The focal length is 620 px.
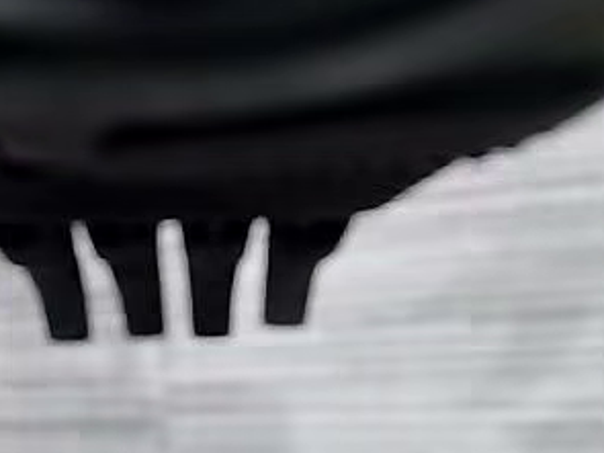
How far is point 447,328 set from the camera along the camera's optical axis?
0.608 m

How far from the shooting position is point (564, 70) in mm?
65

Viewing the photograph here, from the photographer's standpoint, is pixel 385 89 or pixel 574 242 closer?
pixel 385 89

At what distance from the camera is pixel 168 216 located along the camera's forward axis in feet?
0.255

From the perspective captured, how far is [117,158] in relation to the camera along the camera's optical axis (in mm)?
61

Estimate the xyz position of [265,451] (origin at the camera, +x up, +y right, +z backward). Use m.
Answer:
(-0.222, -0.035, -0.586)

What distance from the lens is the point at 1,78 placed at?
0.050 metres

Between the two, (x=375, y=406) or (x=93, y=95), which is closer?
(x=93, y=95)

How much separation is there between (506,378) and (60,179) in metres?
0.594

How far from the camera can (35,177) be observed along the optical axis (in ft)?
0.204

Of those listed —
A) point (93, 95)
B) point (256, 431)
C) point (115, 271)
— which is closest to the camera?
point (93, 95)

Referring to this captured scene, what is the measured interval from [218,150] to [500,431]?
593 mm

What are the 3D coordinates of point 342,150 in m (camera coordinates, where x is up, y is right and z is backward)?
(0.007, 0.004, -0.066)

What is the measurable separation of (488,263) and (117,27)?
1.979 feet

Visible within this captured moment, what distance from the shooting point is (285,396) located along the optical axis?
1.961ft

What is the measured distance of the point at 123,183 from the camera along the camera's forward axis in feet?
0.217

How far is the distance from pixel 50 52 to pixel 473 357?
59.7 cm

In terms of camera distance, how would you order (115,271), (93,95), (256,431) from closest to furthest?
1. (93,95)
2. (115,271)
3. (256,431)

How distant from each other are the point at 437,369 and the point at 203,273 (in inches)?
19.78

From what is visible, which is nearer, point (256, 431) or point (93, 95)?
point (93, 95)

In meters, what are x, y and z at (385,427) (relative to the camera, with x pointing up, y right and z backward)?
(-0.193, 0.081, -0.589)

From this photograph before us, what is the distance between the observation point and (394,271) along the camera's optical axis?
2.037 feet
